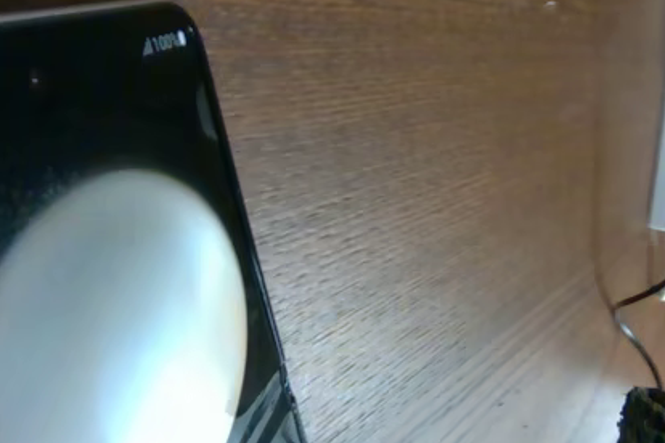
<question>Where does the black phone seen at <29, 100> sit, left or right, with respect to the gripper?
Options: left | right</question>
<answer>left</answer>
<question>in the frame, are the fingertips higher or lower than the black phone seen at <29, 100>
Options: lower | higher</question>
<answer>lower</answer>
